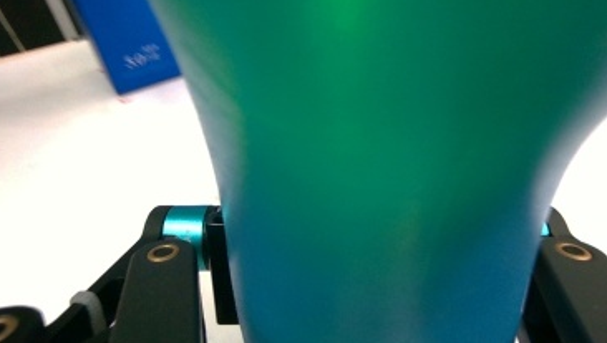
> Does the gap between the lens and point (x=340, y=340) exceed 3 cm? True or false?
True.
> Estimate how far from the lens the bottle at (x=387, y=173) is. [centimetres]
4.7 cm.
> is point (x=261, y=302) nearer to camera compared to point (x=0, y=83)
True or false?
True.
> Point (x=95, y=262) is how far from the camera, in centimetres?
20.9 cm.
> Please identify which of point (x=68, y=241) and point (x=281, y=294) is nearest the camera.
Point (x=281, y=294).
